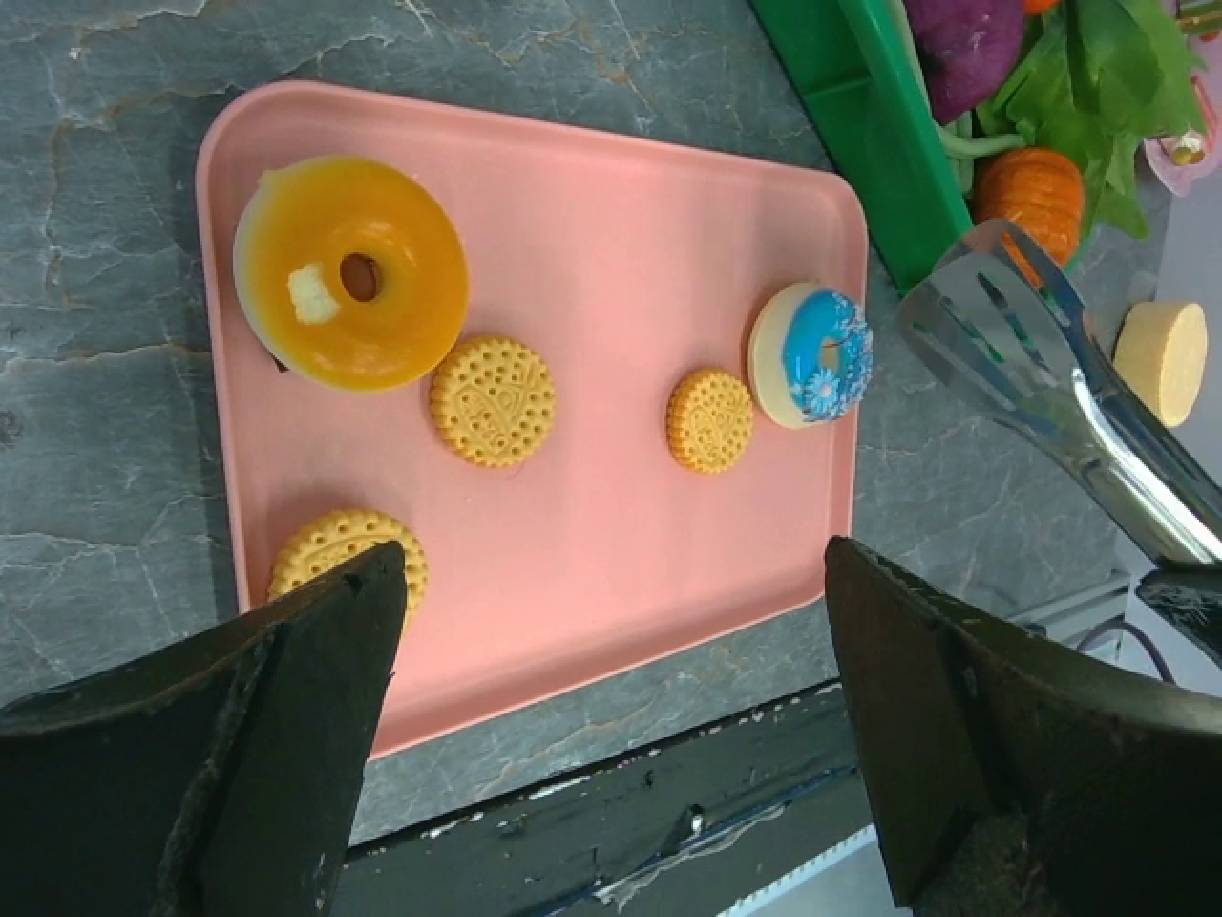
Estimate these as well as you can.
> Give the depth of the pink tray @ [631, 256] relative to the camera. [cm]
~30.8 cm
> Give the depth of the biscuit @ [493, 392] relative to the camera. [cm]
~26.8 cm
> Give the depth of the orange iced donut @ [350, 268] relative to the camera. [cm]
~21.8 cm
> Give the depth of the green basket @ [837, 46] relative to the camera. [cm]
~31.6 cm
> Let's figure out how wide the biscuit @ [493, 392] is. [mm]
~47 mm
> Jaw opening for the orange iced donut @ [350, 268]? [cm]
~6.5 cm
